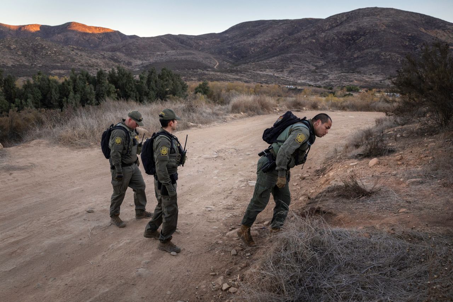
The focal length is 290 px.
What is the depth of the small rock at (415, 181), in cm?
490.6
